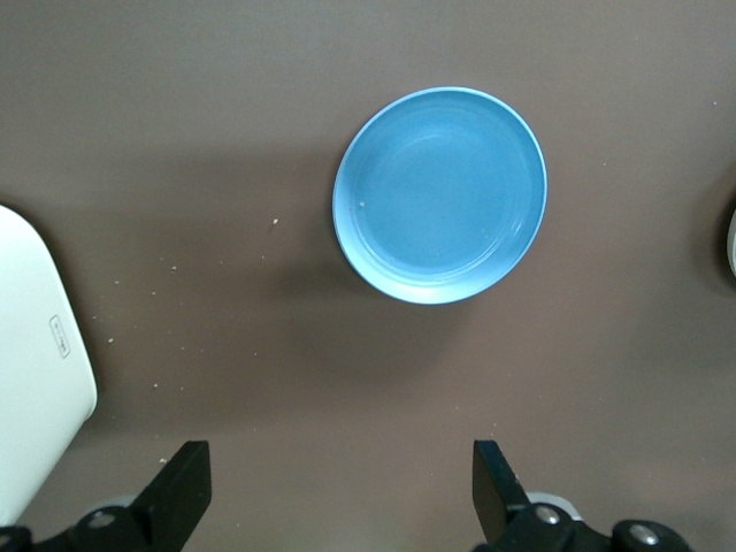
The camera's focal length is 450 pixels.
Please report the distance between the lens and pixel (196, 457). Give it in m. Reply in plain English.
The depth of pixel (196, 457) is 0.138 m.
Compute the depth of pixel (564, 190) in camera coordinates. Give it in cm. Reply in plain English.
From where the picture was taken, pixel (564, 190) is about 44.2 cm away.
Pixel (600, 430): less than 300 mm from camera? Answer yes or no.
no
